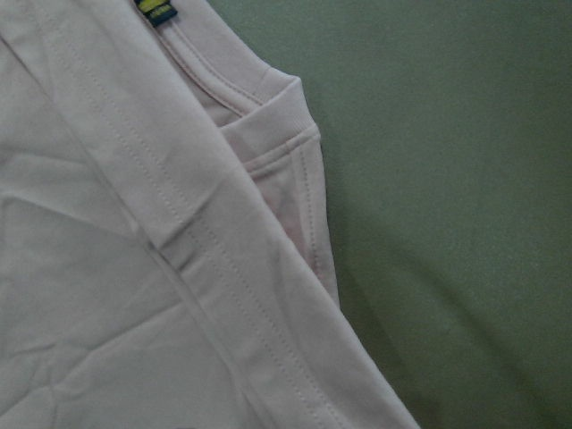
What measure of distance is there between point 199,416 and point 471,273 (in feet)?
0.370

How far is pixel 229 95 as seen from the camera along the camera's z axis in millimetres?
158

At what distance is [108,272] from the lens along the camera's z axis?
15.5cm

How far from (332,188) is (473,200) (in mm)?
53

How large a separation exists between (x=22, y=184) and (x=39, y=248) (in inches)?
1.00

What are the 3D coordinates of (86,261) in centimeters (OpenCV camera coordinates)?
(-7.5, 1.8, 15.5)

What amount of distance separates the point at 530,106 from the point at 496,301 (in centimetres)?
7.6

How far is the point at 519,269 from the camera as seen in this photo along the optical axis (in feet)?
0.505

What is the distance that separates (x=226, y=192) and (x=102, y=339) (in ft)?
0.233

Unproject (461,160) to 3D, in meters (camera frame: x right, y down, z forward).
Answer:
(0.067, -0.020, 0.158)

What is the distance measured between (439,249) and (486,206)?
0.080ft

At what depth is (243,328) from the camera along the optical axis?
15.1cm

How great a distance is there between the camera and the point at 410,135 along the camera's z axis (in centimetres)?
15.9

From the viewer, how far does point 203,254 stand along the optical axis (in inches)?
6.02

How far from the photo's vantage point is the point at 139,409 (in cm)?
15.1

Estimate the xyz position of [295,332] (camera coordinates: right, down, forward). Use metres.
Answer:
(0.003, 0.043, 0.149)

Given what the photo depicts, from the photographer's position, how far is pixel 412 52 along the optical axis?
161 millimetres

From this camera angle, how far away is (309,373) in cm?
14.8
